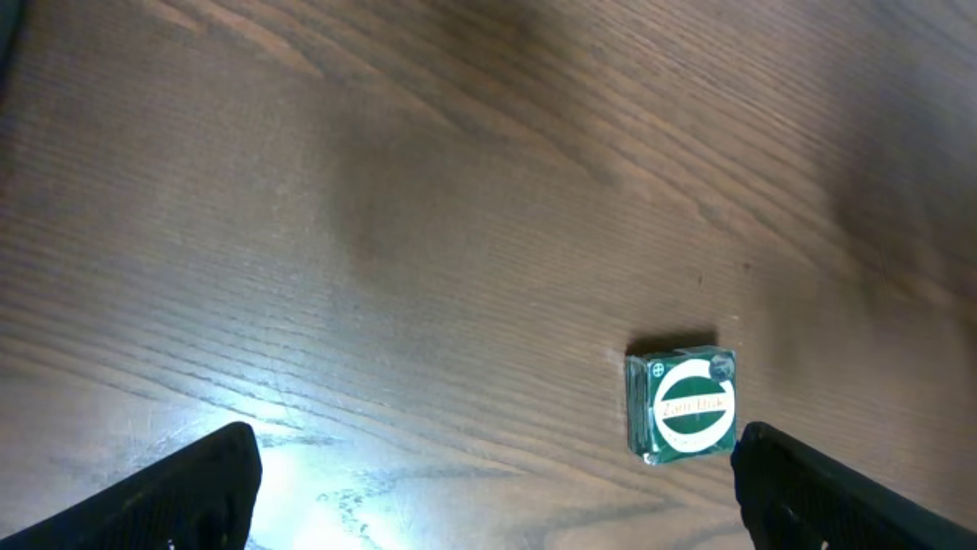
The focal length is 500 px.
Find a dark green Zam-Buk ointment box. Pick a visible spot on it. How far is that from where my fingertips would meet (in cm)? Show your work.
Where the fingertips would meet: at (487, 451), depth ≈ 9.5 cm
Dark green Zam-Buk ointment box: at (683, 379), depth ≈ 29.0 cm
Forward = object depth - fingertip depth = 29.0 - 9.5 = 19.5 cm
Right of the fingertips ≈ 11.3 cm
Down from the fingertips ≈ 2.7 cm
Distance = √(forward² + right² + down²) = √(19.5² + 11.3² + 2.7²) = 22.7 cm
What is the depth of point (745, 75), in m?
0.34
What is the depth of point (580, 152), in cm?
30.0
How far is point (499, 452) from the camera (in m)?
0.29
